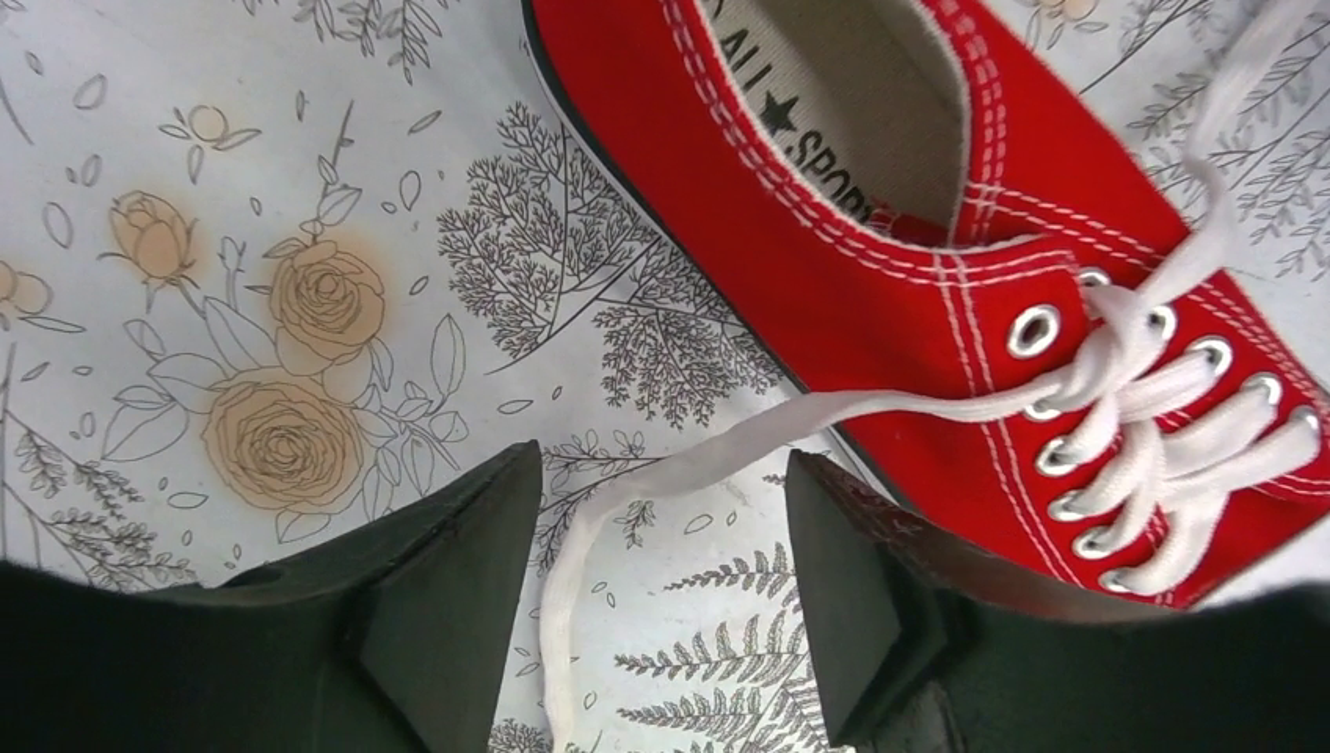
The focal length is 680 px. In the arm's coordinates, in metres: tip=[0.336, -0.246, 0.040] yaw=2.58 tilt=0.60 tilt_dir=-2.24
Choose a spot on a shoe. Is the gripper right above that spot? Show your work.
Shoe: pixel (985, 377)
Where the gripper would land: (651, 426)
Offset right in the picture ≈ 0.054 m
Offset up in the picture ≈ 0.029 m
Picture right, in the arm's axes = (cos(yaw), sin(yaw)) = (cos(2.58), sin(2.58)) = (-0.846, 0.533)
Picture up, in the arm's axes = (-sin(yaw), cos(yaw)) = (-0.533, -0.846)
Move = offset right · picture right + offset up · picture up = 0.054 · (-0.846, 0.533) + 0.029 · (-0.533, -0.846) = (-0.061, 0.004) m
New position = tip + move = (0.336, -0.246) + (-0.061, 0.004) = (0.275, -0.242) m
Length of the move = √((-0.061)² + 0.004²) = 0.061 m
Lined up (within 0.02 m)? 0.061 ≥ 0.02, so no
